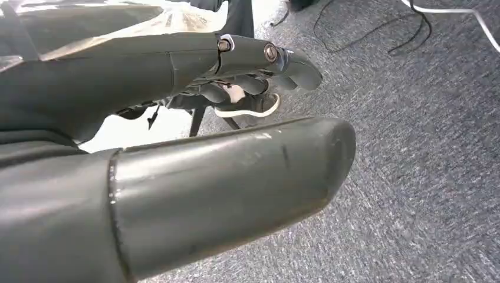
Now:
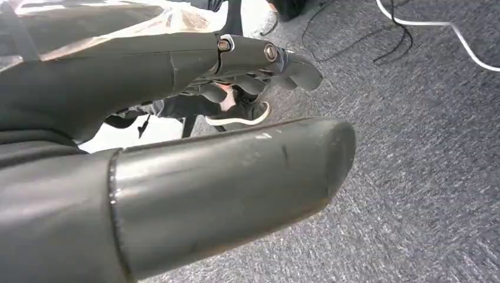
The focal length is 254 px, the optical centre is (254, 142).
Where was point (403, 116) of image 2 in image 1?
[418, 109]
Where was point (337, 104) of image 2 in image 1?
[349, 96]
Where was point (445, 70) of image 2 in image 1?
[465, 61]
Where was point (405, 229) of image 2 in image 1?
[418, 225]
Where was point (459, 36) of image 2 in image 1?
[482, 24]
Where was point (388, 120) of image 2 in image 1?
[402, 113]
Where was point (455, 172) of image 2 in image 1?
[473, 167]
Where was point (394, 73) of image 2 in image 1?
[410, 64]
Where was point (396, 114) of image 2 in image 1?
[411, 107]
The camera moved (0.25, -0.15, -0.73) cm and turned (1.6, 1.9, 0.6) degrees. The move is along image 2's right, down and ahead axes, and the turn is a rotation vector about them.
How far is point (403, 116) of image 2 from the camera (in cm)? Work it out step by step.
Match in image 1: (418, 109)
Lens distortion: small
Without the rotation = (418, 109) rotated by (-1.6, -1.9, -0.6) degrees = (405, 115)
Parallax in x = 405 - 403 = 2 px, too small to triangulate
Depth ≈ 59.5 cm
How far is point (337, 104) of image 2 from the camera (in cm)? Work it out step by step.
Match in image 1: (349, 96)
Lens distortion: small
Without the rotation = (349, 96) rotated by (-1.6, -1.9, -0.6) degrees = (339, 103)
Parallax in x = 339 - 337 = 2 px, too small to triangulate
Depth ≈ 73.7 cm
